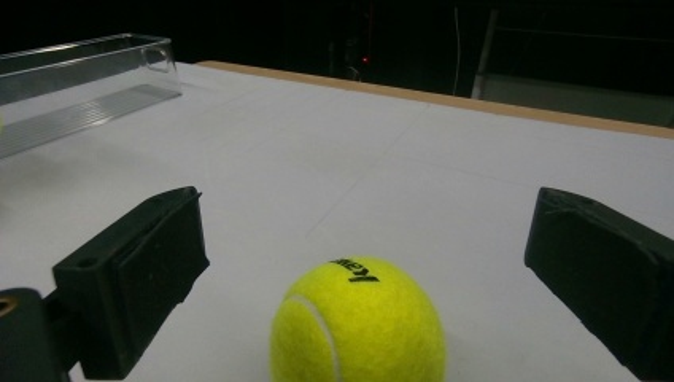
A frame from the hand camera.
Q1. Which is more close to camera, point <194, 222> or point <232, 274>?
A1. Point <194, 222>.

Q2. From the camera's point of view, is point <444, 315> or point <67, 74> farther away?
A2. Point <67, 74>.

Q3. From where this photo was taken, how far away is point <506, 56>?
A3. Around 145.6 cm.

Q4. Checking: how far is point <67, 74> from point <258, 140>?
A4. Around 20.9 cm.

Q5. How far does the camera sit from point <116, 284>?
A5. Around 5.7 cm.

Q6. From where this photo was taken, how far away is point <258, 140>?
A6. Around 35.7 cm.

